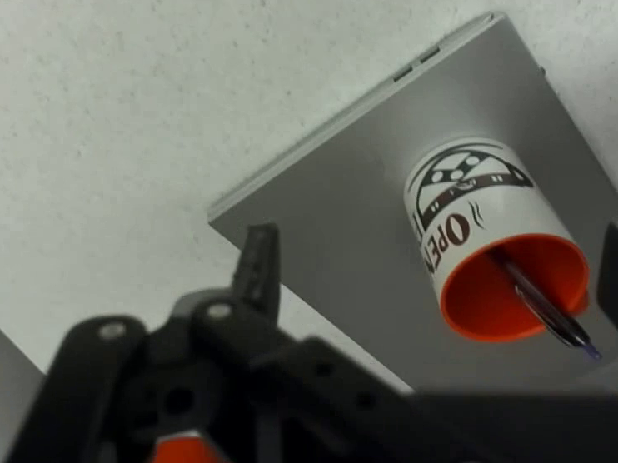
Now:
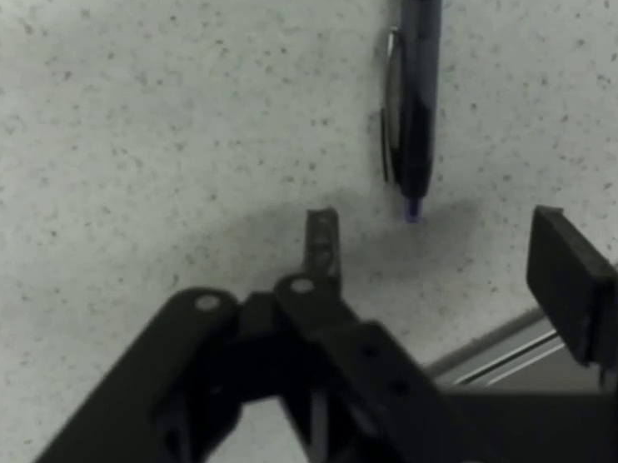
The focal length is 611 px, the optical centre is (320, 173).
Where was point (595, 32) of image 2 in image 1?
[251, 17]
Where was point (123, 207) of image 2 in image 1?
[46, 118]
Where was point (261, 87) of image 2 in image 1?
[97, 57]
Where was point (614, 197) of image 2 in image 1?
[295, 96]
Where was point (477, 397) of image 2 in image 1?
on the gripper
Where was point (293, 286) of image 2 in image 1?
on the gripper
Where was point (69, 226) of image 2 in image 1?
[23, 128]
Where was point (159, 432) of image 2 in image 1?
on the gripper
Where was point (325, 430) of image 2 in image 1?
on the gripper
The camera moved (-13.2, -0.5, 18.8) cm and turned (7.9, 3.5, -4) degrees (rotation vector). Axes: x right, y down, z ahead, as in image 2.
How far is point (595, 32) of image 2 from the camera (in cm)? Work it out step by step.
In image 1: (251, 17)
Lens distortion: small
With the camera's turn undone = (251, 17) rotated by (-7.9, -3.5, 4) degrees = (223, 98)
Disparity in x = 223 - 595 = -372 px
Pixels from centre = 223 - 320 = -97 px
Depth = (focal length × move right - pixels from centre × move ahead) / disparity = (611 × (-13.2) - (-97) × 18.8) / (-372) = (-8065.2 - (-1823.6)) / (-372) = -6241.6 / (-372) = 16.8 cm
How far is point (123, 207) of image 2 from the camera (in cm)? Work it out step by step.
In image 1: (46, 118)
Lens distortion: small
With the camera's turn undone = (46, 118) rotated by (-7.9, -3.5, 4) degrees = (3, 181)
Disparity in x = 3 - 123 = -120 px
Pixels from centre = 3 - 320 = -317 px
Depth = (focal length × move right - pixels from centre × move ahead) / disparity = (611 × (-13.2) - (-317) × 18.8) / (-120) = (-8065.2 - (-5959.6)) / (-120) = -2105.6 / (-120) = 17.5 cm
